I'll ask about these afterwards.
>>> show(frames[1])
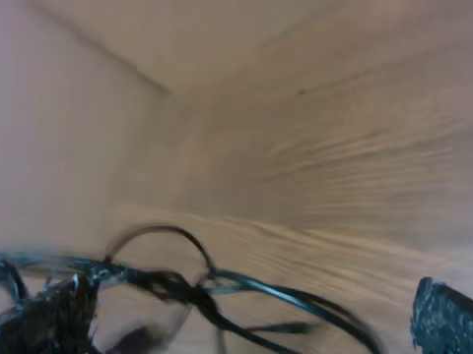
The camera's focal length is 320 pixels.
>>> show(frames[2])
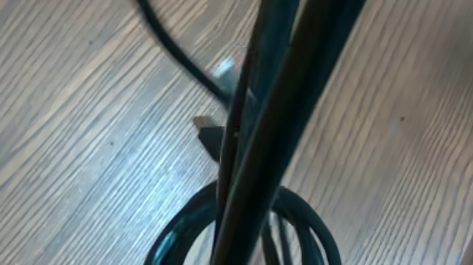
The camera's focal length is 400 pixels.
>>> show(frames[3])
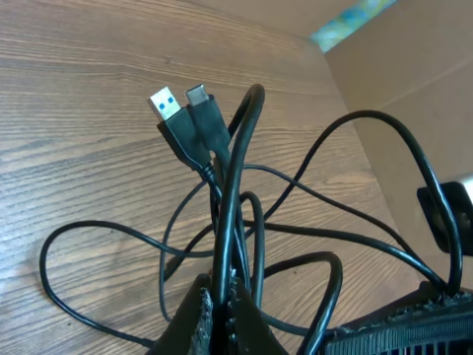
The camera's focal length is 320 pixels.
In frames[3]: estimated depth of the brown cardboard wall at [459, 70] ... 70.3 centimeters
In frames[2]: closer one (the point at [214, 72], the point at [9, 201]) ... the point at [9, 201]
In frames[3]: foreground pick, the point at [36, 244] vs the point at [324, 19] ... the point at [36, 244]
